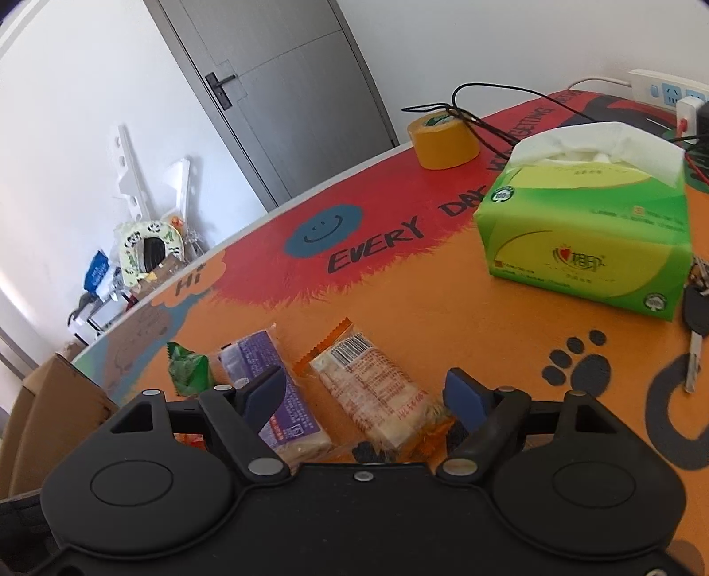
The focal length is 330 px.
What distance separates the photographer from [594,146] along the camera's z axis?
0.145m

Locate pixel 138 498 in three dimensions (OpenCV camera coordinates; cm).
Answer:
(-3.9, 3.6, 3.9)

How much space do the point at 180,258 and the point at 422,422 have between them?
1.701 m

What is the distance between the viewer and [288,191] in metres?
1.816

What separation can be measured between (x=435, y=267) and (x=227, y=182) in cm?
174.5

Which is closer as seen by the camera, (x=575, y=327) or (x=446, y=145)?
(x=575, y=327)

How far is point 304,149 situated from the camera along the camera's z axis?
1705 millimetres

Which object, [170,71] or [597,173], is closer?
[597,173]

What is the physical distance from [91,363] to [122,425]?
0.526 meters

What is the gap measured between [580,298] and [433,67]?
110.4cm

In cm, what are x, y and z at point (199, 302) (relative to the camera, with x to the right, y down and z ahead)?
(-20.0, 1.2, 36.8)

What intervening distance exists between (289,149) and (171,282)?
1451 millimetres

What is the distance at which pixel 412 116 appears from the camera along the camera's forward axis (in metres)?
1.391

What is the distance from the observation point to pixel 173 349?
0.243m

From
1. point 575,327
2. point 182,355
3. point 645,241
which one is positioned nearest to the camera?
point 645,241

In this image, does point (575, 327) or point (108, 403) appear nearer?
point (575, 327)

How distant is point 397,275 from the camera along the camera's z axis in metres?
0.260

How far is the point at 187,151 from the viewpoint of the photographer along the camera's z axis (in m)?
1.492

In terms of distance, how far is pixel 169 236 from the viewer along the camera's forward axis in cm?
142.9

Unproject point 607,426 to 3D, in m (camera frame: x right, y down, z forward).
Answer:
(0.065, 0.036, 0.065)

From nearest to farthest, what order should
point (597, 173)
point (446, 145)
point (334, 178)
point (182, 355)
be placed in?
point (597, 173)
point (182, 355)
point (446, 145)
point (334, 178)

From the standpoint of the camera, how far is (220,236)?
1.832m

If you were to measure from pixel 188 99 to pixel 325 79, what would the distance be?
741 mm
